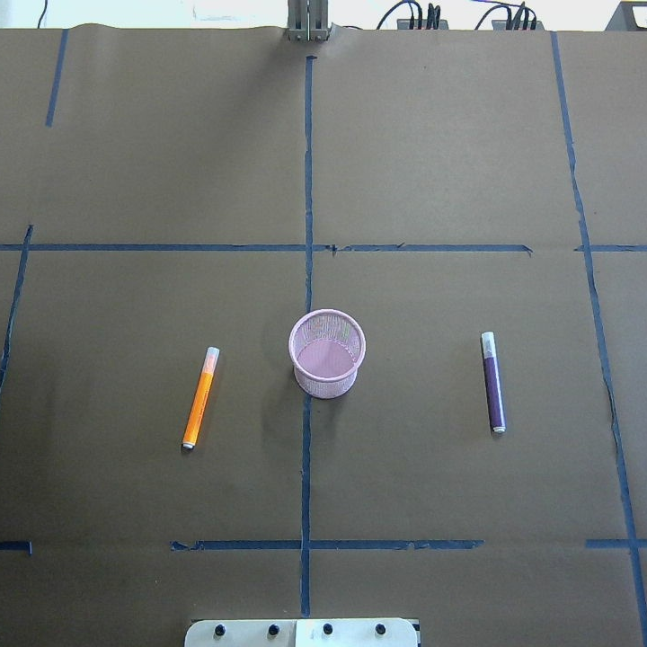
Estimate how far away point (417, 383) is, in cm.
82.8
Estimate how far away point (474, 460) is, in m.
0.793
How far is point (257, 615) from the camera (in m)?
0.731
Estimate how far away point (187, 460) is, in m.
0.792
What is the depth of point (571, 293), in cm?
87.8
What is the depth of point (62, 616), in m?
0.729
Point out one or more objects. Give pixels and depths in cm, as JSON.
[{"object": "aluminium frame post", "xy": [308, 20], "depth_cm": 98.9}]
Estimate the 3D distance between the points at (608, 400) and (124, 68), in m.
0.884
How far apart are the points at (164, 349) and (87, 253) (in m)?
0.186
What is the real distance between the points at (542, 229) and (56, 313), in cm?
69.7
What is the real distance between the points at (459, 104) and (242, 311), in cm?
47.9
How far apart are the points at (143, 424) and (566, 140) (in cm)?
75.3
